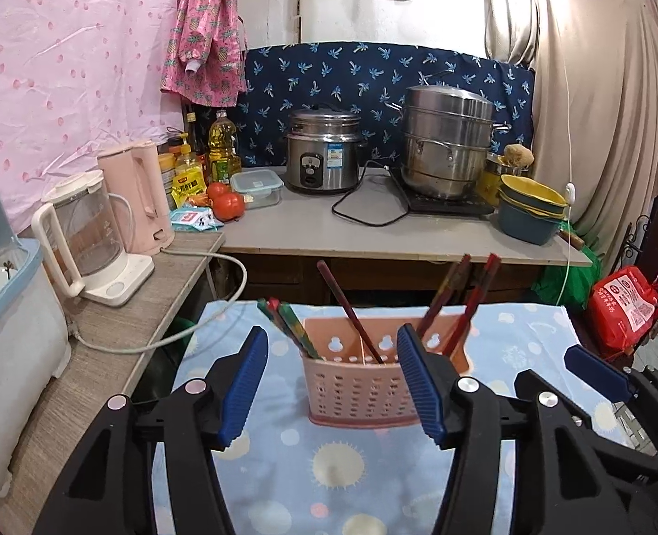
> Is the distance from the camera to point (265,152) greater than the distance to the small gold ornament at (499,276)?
I can't find the small gold ornament in this picture.
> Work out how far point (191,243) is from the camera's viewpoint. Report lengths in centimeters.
Around 58.6 centimeters.
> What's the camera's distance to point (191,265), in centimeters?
Point (191,265) sits about 52.3 centimeters away.
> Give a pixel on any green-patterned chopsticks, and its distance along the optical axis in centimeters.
(291,330), 20.4 centimeters
